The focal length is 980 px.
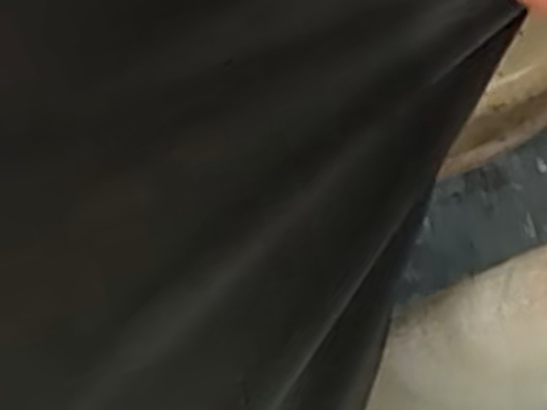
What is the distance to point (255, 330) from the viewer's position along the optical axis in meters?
0.211

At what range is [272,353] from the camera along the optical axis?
0.209m

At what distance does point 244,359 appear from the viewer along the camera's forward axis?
207 mm

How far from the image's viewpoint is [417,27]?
1.003 ft

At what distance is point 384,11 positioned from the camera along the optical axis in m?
0.308
